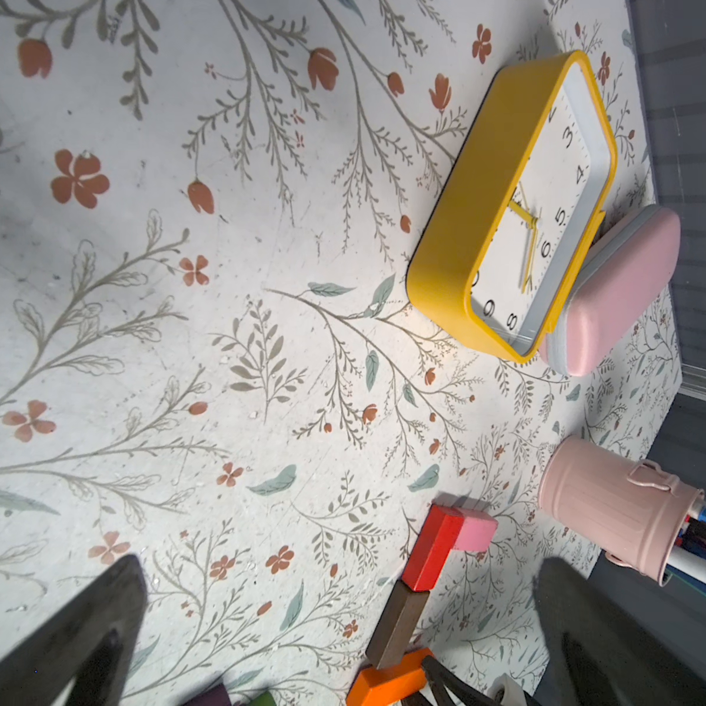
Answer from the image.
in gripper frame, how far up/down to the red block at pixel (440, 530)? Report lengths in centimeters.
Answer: The up/down move of the end effector in its own frame that lines it up with the red block at pixel (440, 530) is 15.4 cm down.
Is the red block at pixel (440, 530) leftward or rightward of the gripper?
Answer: That's right.
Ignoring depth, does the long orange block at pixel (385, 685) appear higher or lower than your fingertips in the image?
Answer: The long orange block at pixel (385, 685) is lower in the image.
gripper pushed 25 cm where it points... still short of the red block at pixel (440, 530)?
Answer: nope
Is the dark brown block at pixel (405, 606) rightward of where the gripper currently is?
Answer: yep
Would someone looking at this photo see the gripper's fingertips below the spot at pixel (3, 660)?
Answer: Nope.
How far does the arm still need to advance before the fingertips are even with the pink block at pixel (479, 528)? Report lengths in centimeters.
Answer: Looks like 16.8 cm.
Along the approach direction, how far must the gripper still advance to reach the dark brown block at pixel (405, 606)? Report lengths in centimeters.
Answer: Approx. 12.0 cm.
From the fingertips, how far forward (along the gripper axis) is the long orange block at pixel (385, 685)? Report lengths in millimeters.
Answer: Still 100 mm.
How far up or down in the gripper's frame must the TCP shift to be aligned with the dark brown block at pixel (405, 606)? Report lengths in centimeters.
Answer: Go 20.1 cm down.
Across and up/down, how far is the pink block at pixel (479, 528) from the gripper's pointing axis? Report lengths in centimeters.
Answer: Move the gripper 11.3 cm right and 18.0 cm down.
